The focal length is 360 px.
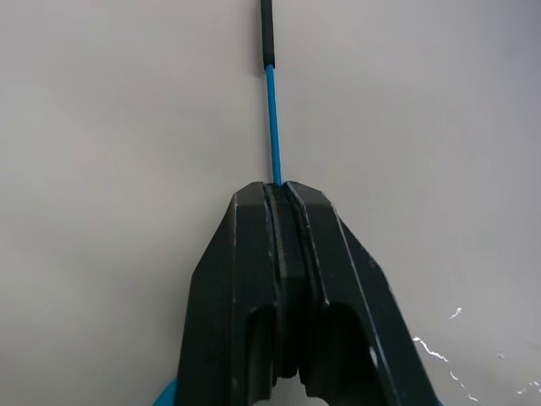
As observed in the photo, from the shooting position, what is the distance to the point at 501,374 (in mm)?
94

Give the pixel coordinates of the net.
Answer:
(270, 117)

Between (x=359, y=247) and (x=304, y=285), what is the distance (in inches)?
0.50

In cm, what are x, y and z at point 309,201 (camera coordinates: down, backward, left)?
(0.0, -7.4, -0.8)

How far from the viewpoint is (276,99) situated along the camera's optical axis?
0.364 ft

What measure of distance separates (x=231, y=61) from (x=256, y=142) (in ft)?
0.10

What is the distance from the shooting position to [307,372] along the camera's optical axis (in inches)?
2.58

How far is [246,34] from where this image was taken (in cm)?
11.6

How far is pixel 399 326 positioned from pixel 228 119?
0.08 meters

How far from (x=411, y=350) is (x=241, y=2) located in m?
0.12

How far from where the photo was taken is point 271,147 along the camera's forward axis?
0.11 meters

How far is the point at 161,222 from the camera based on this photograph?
0.10 meters

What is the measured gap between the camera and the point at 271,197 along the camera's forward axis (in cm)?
7.9

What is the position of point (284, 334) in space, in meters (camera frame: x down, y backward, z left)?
(0.023, -0.062, -0.002)

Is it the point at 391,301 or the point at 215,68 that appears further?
the point at 215,68

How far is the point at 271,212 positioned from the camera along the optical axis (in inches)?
2.89

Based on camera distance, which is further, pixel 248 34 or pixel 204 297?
pixel 248 34

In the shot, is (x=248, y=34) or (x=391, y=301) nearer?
(x=391, y=301)
